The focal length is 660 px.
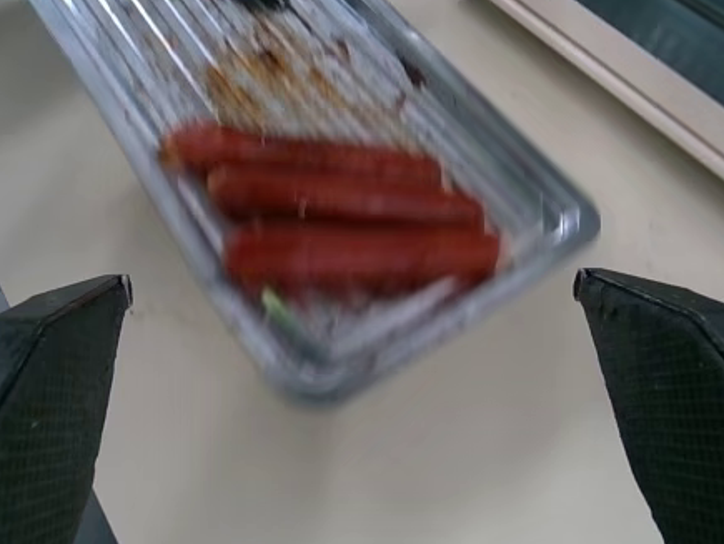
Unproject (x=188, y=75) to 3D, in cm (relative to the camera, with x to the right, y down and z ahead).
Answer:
(-6.9, -7.8, 25.4)

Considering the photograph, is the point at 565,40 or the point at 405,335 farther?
the point at 565,40

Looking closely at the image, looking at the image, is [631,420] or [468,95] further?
[468,95]

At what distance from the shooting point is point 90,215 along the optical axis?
286 millimetres

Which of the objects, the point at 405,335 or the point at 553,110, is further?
the point at 553,110

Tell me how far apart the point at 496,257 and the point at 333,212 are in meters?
0.057

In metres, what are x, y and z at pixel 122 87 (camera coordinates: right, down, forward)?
(-0.090, -0.069, 0.239)

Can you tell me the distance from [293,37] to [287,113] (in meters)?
0.045

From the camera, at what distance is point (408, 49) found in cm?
28.2

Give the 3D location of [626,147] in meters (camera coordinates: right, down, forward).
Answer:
(0.141, -0.067, 0.356)

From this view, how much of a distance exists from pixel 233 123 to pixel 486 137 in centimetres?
10.0

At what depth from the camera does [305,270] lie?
20.4 cm

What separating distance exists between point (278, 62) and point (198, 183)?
7.9 cm

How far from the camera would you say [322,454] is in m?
0.227

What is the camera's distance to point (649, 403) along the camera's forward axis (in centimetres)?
8.4

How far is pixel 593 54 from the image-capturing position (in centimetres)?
35.8

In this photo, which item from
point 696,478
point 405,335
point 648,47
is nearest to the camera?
point 696,478

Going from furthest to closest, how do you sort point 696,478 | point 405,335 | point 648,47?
point 648,47
point 405,335
point 696,478

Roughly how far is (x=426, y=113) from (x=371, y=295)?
0.096 metres

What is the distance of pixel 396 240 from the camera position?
219 mm

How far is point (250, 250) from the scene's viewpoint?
201mm

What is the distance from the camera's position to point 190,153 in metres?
0.220

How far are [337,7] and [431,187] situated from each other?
4.31 inches
